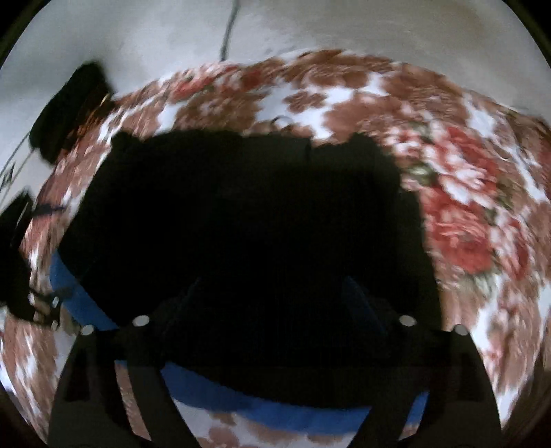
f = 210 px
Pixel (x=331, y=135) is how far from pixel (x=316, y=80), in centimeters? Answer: My estimate is 16.8 centimeters.
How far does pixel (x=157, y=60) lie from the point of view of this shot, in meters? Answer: Pixel (x=157, y=60) sits about 0.474 meters away.
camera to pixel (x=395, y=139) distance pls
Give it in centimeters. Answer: Depth: 29.4 centimeters.
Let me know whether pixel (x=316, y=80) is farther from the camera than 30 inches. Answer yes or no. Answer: no
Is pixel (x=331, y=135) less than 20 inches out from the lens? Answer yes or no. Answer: yes
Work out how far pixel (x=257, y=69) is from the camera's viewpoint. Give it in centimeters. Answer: That's 42.5 centimeters.
